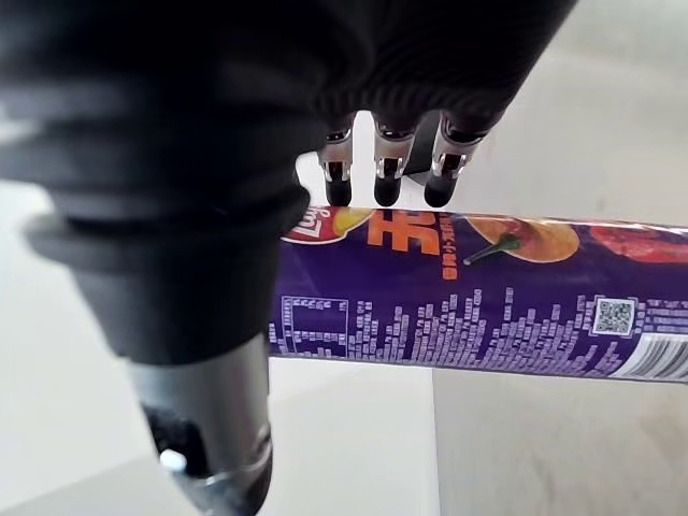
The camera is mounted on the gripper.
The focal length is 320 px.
**Question:** closer to camera: the surface at (99,185) or the surface at (260,475)? Reply in plain English.
**Answer:** Looks like the surface at (99,185).

**Question:** Looking at this photo, is the surface at (237,149) farther from the camera than the surface at (280,455)? (Y/N)
**Answer:** N

**Question:** Tell me if the surface at (22,376) is beyond 88 cm from the camera. (Y/N)
**Answer:** N

**Question:** Camera-to-surface at (154,396) range? Use cm. Reply in plain English.
**Answer:** Estimated at 7 cm.

**Question:** What's the depth of the surface at (230,333) in this frame? Use cm. Reply in plain English.
**Answer:** It's 6 cm away.

**Question:** How far from the surface at (99,185) is the surface at (154,396)? Use cm. Reply in plain English.
**Answer:** Just about 4 cm.

**Question:** Any idea how far the surface at (230,333) is from the surface at (237,149)? Use cm. Reply in plain English.
**Answer:** I'd say 3 cm.

